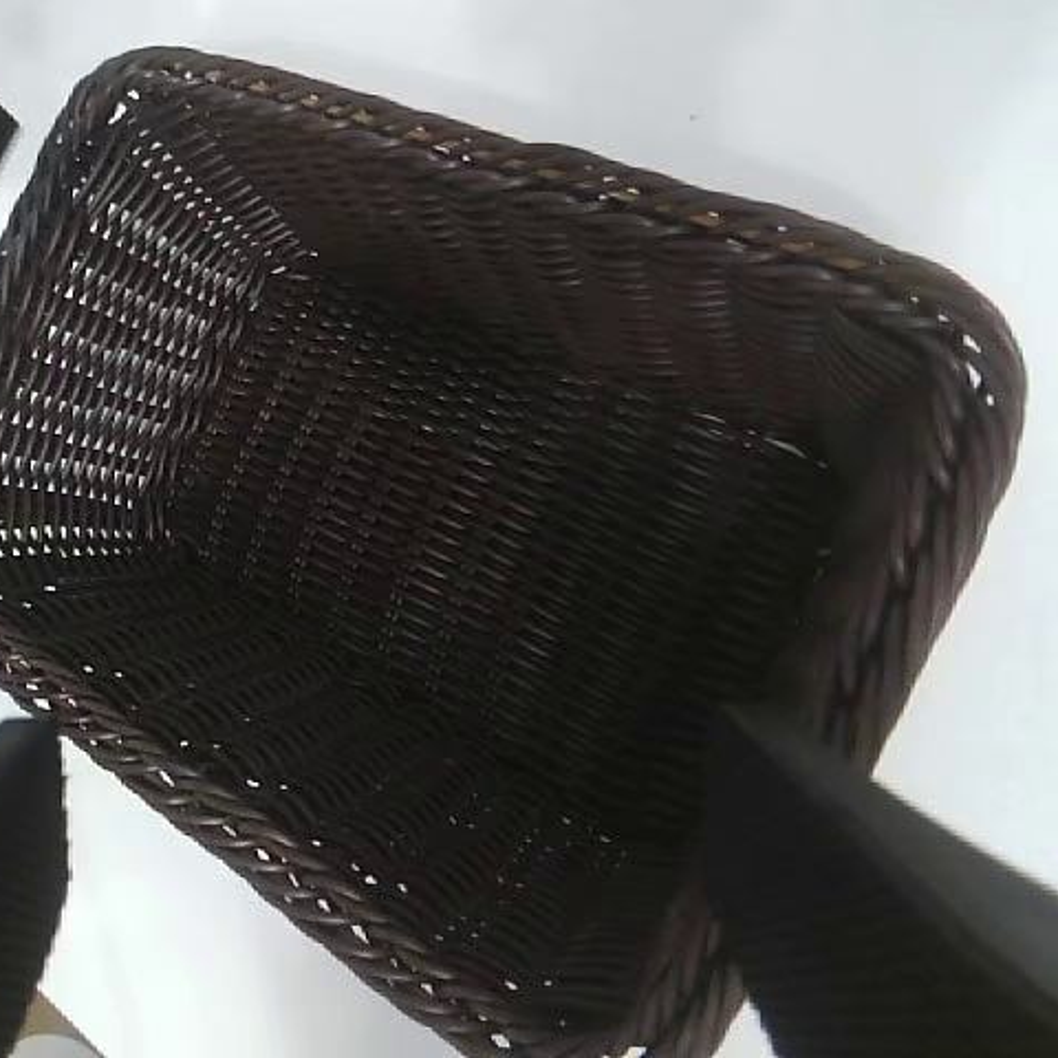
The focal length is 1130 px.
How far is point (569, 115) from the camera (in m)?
0.40
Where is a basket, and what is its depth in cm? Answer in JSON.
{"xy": [386, 461], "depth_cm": 38.5}
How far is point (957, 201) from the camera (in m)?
0.34
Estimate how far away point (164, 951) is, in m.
0.39
